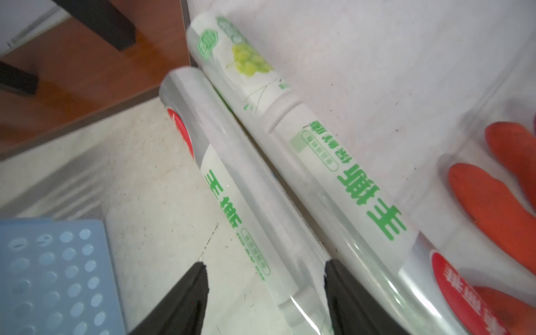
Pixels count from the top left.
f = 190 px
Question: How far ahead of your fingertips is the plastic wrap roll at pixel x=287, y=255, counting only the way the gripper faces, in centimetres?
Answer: 1.9 centimetres

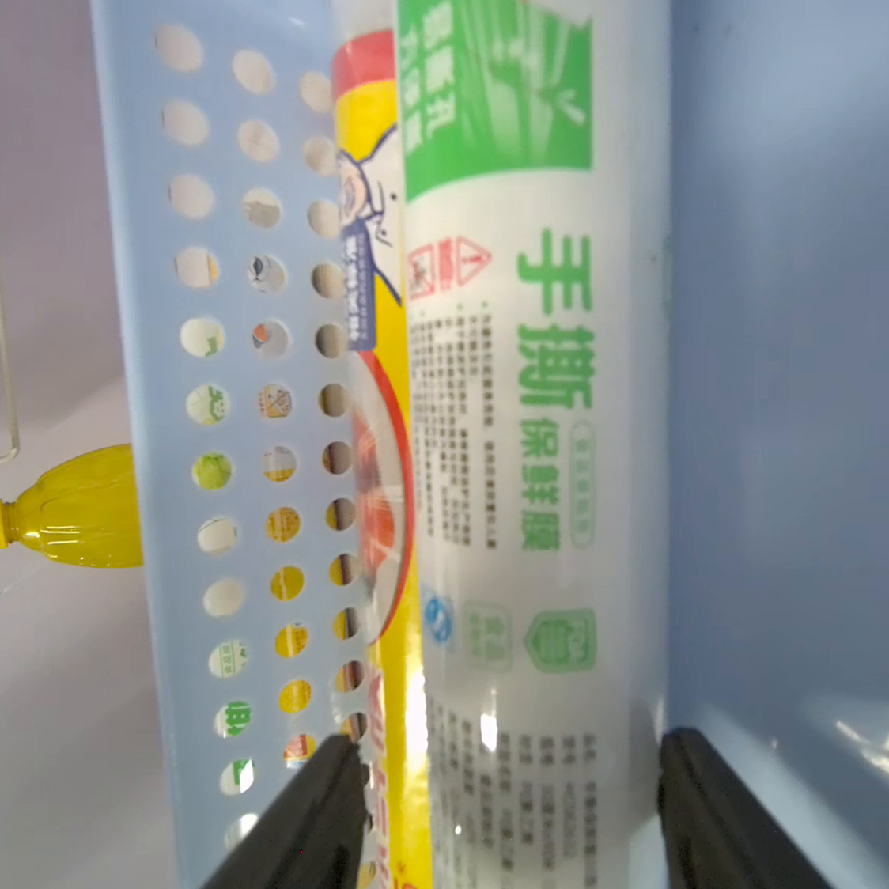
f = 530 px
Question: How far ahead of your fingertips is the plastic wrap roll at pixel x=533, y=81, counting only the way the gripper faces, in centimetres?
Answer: 2.7 centimetres

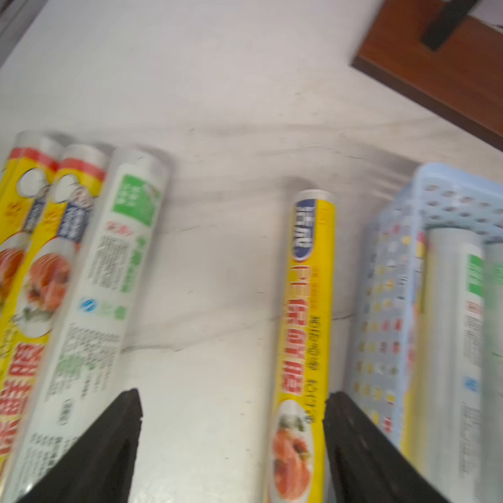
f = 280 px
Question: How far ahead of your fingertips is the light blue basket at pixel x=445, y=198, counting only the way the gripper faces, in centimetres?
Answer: 15.4 centimetres

